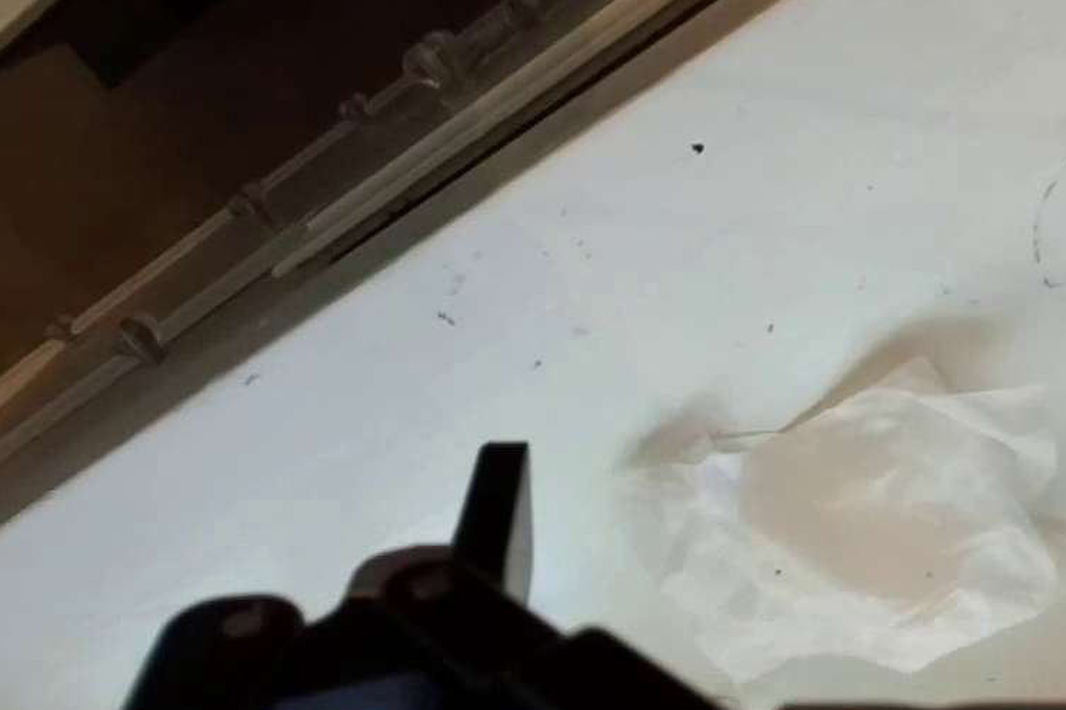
(1) Please, the length of the crumpled white tissue located at (873, 516) (cm)?
Solution: ~15.2 cm
(2) Judging by the image, how wide do you think the crumpled white tissue located at (873, 516) is (cm)?
Solution: ~10.0 cm
